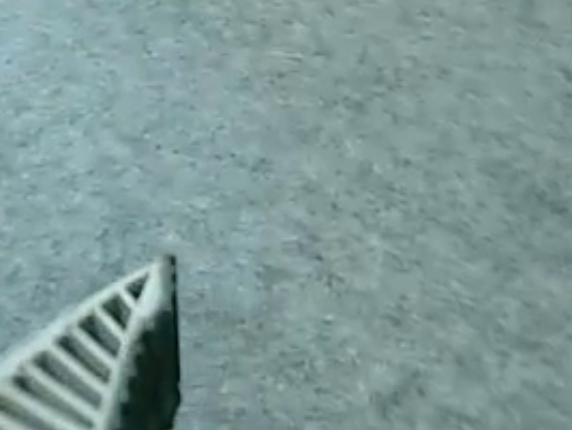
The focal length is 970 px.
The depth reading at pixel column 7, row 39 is 15.2 in.
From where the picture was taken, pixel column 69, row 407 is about 3.8 in away.
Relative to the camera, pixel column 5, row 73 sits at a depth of 14.7 in.
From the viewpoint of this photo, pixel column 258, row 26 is 15.8 in away.
